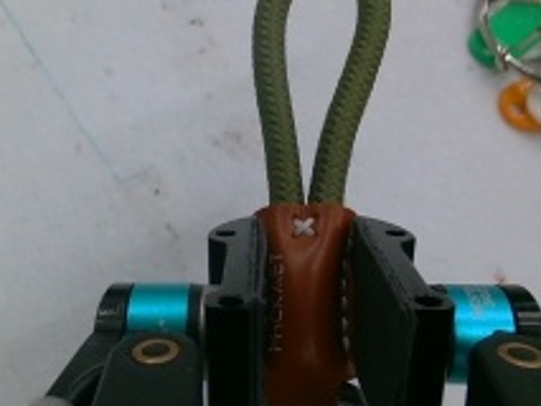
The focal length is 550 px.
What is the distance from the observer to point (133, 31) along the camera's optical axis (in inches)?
8.39

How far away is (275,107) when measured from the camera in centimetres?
10.8

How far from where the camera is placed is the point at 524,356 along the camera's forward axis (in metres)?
0.07

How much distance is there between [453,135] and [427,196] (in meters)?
0.03

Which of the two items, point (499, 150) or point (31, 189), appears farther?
point (499, 150)

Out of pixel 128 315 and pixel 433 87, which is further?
pixel 433 87

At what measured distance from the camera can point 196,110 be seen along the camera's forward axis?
20.2cm

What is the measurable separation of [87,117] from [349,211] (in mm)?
121

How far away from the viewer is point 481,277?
189mm

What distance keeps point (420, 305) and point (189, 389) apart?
0.113 ft

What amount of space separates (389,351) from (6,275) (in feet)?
0.43

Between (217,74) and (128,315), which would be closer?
(128,315)

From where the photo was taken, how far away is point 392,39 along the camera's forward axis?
230mm

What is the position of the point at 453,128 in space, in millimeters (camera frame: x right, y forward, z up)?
(70, 215, 28)

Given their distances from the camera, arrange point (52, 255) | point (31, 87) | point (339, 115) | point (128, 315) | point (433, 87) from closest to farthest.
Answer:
point (128, 315), point (339, 115), point (52, 255), point (31, 87), point (433, 87)

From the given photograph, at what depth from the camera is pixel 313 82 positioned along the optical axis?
215mm

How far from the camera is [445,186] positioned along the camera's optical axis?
20.2 centimetres

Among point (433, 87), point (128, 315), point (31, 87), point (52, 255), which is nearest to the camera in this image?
point (128, 315)

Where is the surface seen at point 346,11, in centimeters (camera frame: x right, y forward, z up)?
(3.1, 23.3, 7.9)

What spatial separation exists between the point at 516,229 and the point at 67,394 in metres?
0.17

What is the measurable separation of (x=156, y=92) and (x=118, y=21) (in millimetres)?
36

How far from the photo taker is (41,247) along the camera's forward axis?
0.561 ft

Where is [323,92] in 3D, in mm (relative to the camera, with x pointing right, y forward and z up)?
(20, 213, 42)
